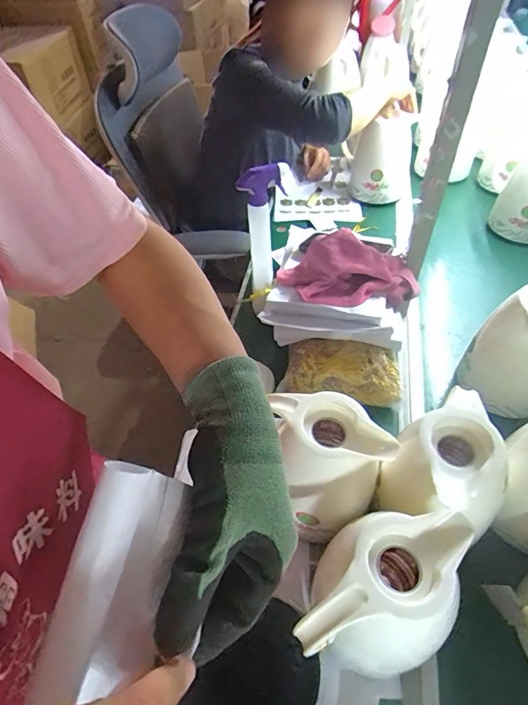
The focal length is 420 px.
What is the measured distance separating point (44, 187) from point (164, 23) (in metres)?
1.044

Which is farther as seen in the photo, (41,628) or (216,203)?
(216,203)

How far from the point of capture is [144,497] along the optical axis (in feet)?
0.750

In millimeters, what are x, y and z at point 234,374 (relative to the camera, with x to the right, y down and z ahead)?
(-20, 14, 274)

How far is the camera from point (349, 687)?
1.570 ft

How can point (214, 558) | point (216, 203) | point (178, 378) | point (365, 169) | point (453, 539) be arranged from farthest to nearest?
point (216, 203)
point (365, 169)
point (453, 539)
point (178, 378)
point (214, 558)

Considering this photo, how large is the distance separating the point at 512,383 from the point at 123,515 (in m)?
0.664

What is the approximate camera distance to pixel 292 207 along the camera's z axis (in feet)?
3.775

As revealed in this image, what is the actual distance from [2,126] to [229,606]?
302mm

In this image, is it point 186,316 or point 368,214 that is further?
point 368,214

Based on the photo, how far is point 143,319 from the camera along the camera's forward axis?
339 mm

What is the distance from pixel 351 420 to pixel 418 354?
0.411 metres

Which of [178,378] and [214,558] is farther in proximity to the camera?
[178,378]

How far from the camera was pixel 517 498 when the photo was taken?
0.507 meters

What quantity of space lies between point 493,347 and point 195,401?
539 mm

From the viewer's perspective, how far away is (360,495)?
1.724ft

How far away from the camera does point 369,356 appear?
2.284ft

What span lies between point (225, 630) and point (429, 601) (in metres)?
0.212

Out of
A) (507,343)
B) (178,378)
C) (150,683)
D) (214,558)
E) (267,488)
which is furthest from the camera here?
(507,343)

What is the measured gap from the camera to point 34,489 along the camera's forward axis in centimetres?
24.3

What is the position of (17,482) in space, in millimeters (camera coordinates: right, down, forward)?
(-134, 71, 229)

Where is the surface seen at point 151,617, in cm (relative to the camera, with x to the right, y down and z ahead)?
(-6.0, 14.1, 22.5)

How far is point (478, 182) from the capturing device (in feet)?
3.828
